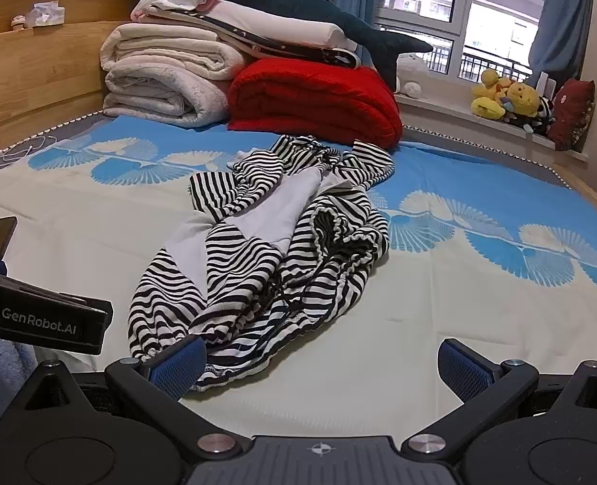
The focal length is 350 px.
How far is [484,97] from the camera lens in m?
1.456

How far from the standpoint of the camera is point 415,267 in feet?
1.597

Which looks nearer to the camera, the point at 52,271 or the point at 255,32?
the point at 52,271

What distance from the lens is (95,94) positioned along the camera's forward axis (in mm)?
1304

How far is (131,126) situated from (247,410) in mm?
1148

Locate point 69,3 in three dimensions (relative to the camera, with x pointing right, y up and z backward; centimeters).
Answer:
(-96.5, 99.3, -99.2)

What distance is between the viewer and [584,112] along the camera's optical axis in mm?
1195

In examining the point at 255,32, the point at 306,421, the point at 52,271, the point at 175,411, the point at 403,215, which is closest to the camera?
the point at 175,411

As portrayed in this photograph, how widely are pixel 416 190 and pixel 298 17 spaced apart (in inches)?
35.49

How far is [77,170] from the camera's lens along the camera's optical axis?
72.4cm

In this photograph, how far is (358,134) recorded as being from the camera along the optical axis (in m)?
1.127

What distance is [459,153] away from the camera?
119.9 centimetres

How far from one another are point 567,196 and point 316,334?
3.727ft

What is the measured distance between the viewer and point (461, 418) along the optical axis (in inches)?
2.44

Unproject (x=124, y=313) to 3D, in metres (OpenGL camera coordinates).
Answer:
(-0.185, -0.072, -0.340)

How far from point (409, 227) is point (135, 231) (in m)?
0.451

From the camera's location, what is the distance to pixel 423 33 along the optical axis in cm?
205.3

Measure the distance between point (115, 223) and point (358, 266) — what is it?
0.383 meters

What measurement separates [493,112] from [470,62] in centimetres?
90.9

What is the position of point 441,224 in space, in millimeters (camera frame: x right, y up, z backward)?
(264, 35, -626)

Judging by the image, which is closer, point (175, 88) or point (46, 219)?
point (46, 219)

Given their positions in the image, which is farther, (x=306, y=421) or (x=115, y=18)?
(x=115, y=18)

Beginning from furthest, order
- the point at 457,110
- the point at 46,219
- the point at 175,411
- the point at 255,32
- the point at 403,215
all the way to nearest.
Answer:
the point at 457,110, the point at 255,32, the point at 403,215, the point at 46,219, the point at 175,411
